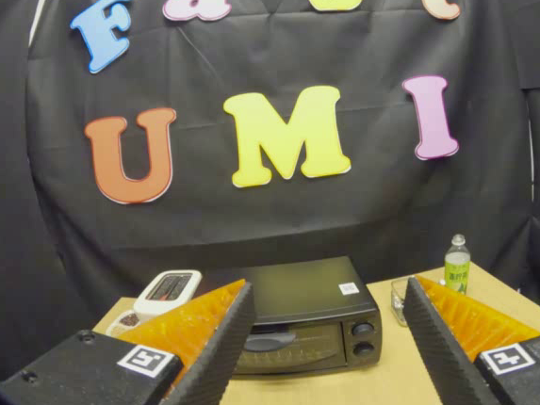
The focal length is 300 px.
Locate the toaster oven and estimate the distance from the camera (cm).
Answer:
(308, 316), 45.9 cm

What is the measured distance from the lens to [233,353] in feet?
0.366

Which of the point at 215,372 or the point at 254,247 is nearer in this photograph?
the point at 215,372

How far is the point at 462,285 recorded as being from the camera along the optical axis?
0.584 meters

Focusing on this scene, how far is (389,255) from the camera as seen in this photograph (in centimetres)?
91.1

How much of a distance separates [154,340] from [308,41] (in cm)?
95.3

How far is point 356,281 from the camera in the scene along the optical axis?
1.811 feet

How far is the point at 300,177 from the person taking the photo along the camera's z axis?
2.881ft

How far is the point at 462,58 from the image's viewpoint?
2.470 ft

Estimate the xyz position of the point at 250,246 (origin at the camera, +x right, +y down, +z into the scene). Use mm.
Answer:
(-62, 150, 898)

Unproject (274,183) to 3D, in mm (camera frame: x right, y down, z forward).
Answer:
(13, -64, 879)

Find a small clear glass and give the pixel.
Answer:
(399, 301)

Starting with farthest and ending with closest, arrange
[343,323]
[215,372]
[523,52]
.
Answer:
[523,52]
[343,323]
[215,372]

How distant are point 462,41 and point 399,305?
993 millimetres

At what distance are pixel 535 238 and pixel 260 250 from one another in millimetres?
1022

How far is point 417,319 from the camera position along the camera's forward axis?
117 millimetres

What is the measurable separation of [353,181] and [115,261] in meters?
0.829

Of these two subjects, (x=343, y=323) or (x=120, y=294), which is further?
(x=120, y=294)

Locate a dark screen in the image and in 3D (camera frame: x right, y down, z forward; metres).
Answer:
(168, 290), at (-0.242, 0.236, 0.648)

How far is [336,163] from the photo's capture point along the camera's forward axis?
869 mm
